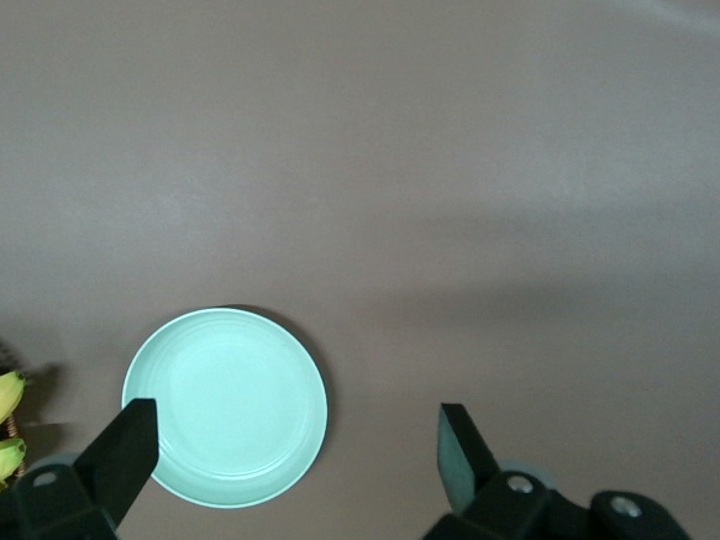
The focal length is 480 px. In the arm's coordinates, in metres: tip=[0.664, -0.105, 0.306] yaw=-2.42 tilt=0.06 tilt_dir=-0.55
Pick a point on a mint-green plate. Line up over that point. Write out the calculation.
Mint-green plate: at (235, 386)
Going straight down, the gripper lands at: (324, 302)
Gap right in the image ≈ -0.091 m
Gap up in the image ≈ -0.082 m
Image right, in the arm's axes = (cos(yaw), sin(yaw)) = (cos(-2.42), sin(-2.42)) = (-0.751, -0.661)
Image up, in the arm's axes = (-sin(yaw), cos(yaw)) = (0.661, -0.751)
Move = gap right × image right + gap up × image up = -0.091 × (-0.751, -0.661) + (-0.082) × (0.661, -0.751) = (0.014, 0.122) m
Goal = tip + move = (0.664, -0.105) + (0.014, 0.122) = (0.678, 0.017) m
Length of the move = √(0.014² + 0.122²) = 0.123 m
Lined up already (within 0.02 m)? 0.123 ≥ 0.02, so no
